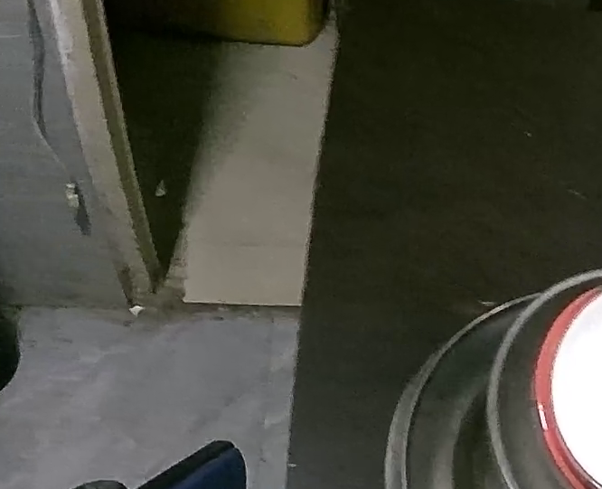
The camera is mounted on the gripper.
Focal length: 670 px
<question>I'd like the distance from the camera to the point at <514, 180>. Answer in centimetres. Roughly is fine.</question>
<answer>About 36 centimetres.</answer>
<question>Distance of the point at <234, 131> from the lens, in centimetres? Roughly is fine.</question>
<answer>About 159 centimetres.</answer>
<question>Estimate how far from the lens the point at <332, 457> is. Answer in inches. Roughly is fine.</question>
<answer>About 10 inches.</answer>
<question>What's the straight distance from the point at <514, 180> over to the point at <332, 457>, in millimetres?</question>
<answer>About 191 millimetres.</answer>
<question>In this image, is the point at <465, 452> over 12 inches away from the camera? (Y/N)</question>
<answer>N.</answer>
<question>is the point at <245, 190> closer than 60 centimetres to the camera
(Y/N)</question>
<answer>N.</answer>
